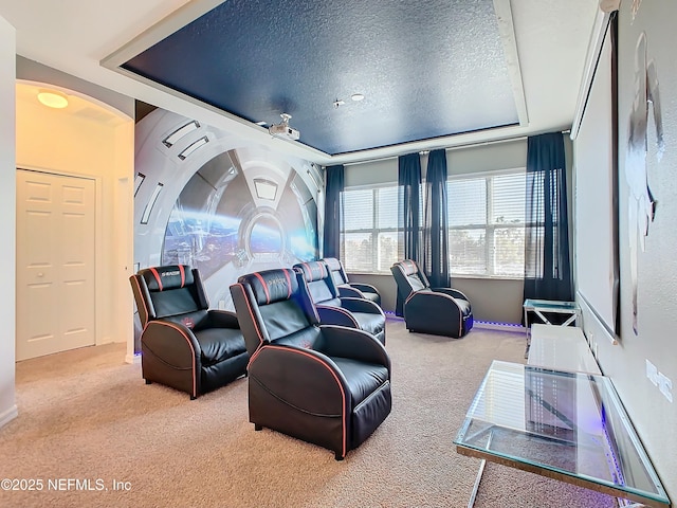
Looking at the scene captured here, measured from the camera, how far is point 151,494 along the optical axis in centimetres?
171

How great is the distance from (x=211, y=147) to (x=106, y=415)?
3.16 m

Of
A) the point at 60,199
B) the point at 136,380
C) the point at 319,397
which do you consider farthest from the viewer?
the point at 60,199

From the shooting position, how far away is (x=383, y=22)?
2395 millimetres

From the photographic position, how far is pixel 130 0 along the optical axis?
216 centimetres

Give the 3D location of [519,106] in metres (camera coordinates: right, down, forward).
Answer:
(1.97, -1.60, 3.75)

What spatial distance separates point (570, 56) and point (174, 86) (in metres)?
3.51

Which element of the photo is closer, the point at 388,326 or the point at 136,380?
the point at 136,380

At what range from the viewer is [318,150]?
5680 millimetres

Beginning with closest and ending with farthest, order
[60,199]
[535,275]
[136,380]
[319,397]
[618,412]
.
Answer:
[618,412] < [319,397] < [136,380] < [60,199] < [535,275]

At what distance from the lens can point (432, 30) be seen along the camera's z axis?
8.14ft

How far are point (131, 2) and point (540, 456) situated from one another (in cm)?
325

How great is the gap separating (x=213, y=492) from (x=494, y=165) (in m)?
5.16

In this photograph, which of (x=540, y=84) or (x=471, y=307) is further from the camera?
(x=471, y=307)

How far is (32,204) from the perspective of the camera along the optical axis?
379 centimetres

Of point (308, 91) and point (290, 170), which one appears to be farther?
point (290, 170)

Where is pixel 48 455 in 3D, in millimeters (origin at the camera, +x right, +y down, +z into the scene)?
(-1700, 1180, 2020)

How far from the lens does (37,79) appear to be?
289cm

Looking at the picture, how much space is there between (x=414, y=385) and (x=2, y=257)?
3241 millimetres

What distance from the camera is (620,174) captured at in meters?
1.69

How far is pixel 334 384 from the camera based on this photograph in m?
1.96

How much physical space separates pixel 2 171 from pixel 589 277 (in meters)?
4.32

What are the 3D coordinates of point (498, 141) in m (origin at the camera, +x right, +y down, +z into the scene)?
(2.36, -1.66, 5.07)
